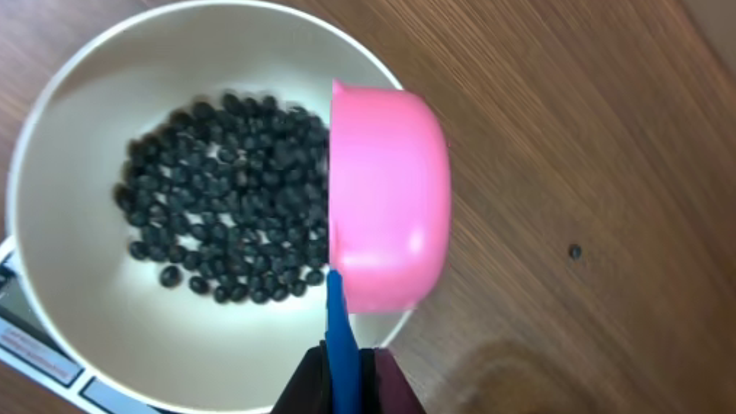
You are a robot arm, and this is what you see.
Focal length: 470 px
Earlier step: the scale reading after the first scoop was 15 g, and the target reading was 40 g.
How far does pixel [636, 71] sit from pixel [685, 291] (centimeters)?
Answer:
~19 centimeters
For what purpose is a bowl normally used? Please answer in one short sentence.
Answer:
A bowl is normally used to hold food or other loose items.
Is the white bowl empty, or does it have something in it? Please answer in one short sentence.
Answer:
The white bowl is partly filled with small, dark, rounded pieces.
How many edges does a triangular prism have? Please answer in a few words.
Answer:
Nine edges
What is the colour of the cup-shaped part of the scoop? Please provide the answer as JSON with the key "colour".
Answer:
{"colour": "pink"}
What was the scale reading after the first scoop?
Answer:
15 g
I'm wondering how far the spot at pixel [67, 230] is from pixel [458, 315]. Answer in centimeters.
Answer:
~25 centimeters
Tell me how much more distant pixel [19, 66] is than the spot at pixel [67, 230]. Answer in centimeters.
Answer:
~5 centimeters
